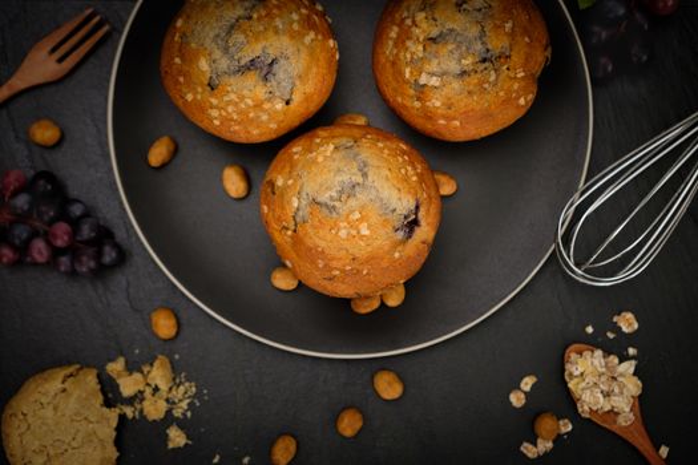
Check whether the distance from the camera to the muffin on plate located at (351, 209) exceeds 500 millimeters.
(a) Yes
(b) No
b
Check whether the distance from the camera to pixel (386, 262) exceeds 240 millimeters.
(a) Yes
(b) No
a
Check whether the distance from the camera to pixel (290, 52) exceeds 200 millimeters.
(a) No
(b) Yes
b
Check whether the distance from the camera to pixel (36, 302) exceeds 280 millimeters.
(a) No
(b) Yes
b
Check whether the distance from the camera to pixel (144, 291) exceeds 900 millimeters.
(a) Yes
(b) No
b
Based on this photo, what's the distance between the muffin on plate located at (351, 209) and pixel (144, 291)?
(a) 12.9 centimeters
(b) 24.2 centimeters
a
